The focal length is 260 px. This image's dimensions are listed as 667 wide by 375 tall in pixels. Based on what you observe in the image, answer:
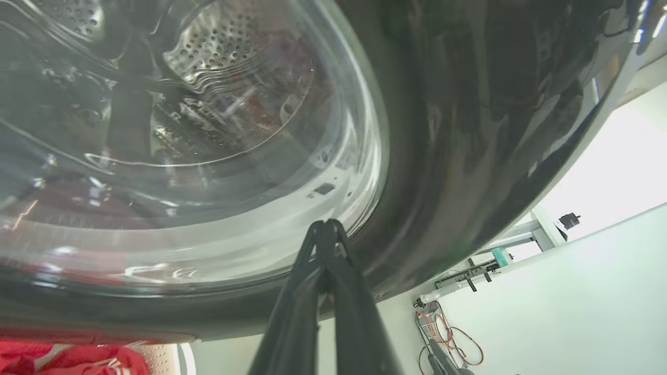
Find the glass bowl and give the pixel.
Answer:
[182, 155]

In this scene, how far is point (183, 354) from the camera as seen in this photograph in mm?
365
